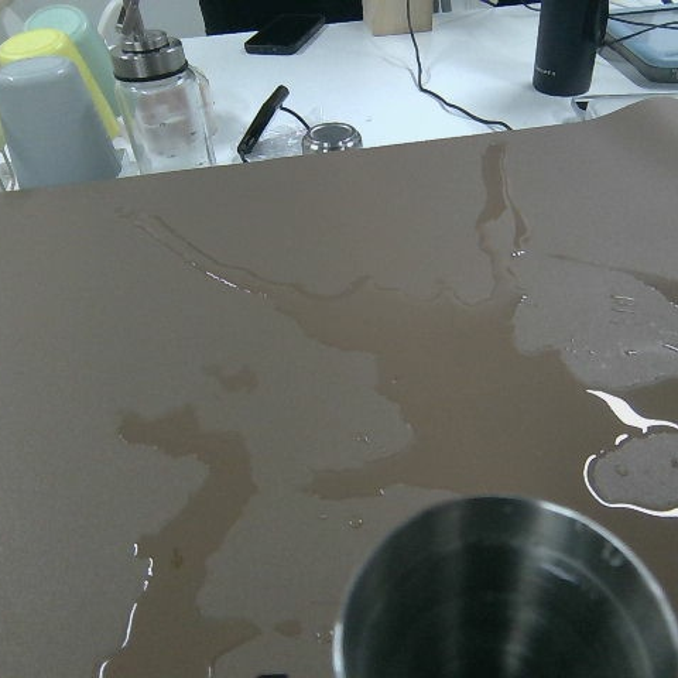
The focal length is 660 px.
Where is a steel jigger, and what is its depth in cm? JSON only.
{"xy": [507, 593], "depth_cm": 11.5}
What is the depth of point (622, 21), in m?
0.907
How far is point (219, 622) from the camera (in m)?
0.213
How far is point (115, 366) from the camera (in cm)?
30.7
